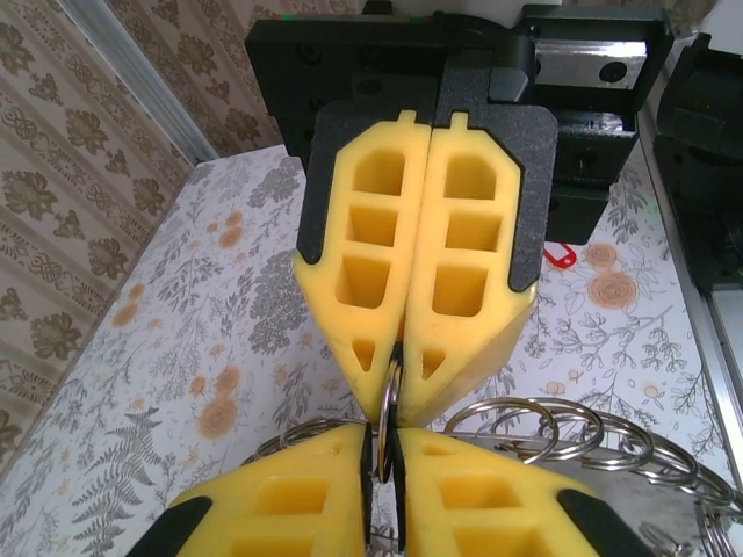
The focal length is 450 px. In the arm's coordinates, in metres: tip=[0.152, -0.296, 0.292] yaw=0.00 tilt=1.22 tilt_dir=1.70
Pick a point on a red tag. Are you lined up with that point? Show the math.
Red tag: pixel (560, 253)
Going straight down, the gripper lands at: (384, 444)
Offset right in the picture: about 0.090 m
Offset up in the picture: about 0.278 m
Picture right, in the arm's axes = (cos(yaw), sin(yaw)) = (cos(0.00), sin(0.00)) = (1.000, 0.000)
Picture up, in the arm's axes = (-sin(yaw), cos(yaw)) = (0.000, 1.000)
Move = offset right * picture right + offset up * picture up = 0.090 * (1.000, 0.000) + 0.278 * (0.000, 1.000) = (0.090, 0.278) m
Target = tip + move = (0.152, -0.296) + (0.090, 0.278) = (0.242, -0.018) m
Length of the move = sqrt(0.090^2 + 0.278^2) = 0.292 m
Lined up (within 0.02 m)? 0.292 >= 0.02, so no
